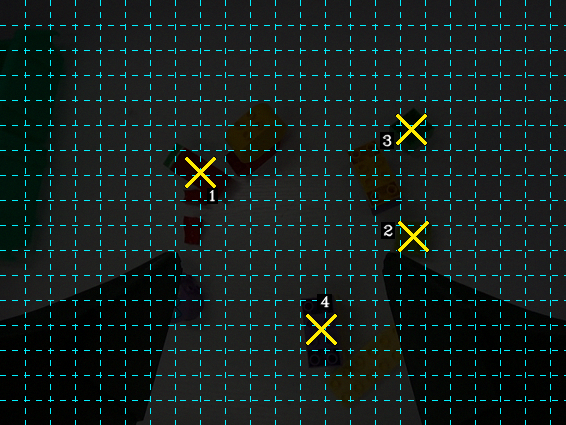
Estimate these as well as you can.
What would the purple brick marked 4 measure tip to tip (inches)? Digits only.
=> 2.4
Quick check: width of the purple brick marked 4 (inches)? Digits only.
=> 1.2
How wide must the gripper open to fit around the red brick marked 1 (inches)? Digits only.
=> 1.2
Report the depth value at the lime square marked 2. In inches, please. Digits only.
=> 13.2
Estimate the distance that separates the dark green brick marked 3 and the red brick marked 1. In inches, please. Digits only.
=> 9.2
